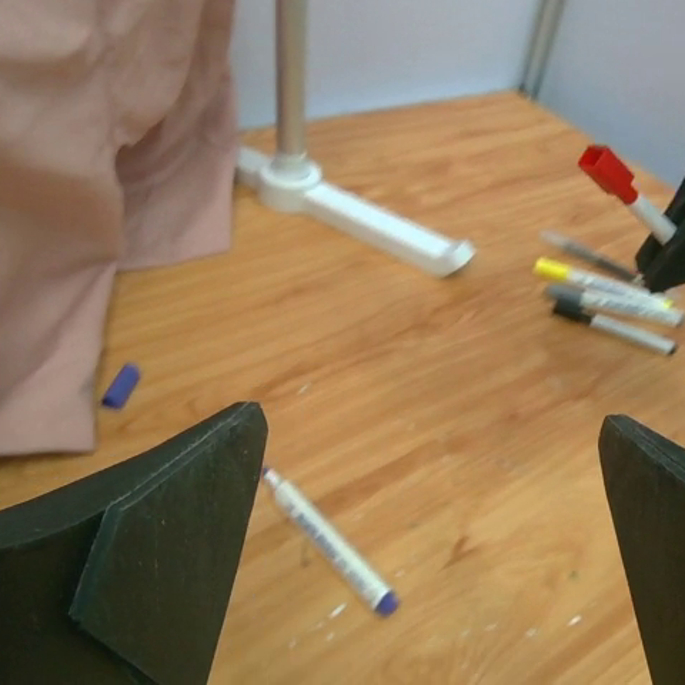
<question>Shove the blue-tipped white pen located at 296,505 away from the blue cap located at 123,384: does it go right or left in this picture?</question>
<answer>right</answer>
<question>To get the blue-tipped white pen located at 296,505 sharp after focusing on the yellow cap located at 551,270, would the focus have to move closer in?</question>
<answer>yes</answer>
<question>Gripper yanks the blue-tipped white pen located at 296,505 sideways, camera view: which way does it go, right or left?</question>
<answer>right</answer>
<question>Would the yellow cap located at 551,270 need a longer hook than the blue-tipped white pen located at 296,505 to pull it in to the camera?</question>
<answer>yes</answer>
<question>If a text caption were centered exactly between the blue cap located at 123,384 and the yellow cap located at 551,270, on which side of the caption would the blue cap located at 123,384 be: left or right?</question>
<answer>left</answer>
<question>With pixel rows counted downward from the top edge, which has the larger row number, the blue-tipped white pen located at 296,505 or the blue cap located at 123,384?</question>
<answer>the blue-tipped white pen</answer>
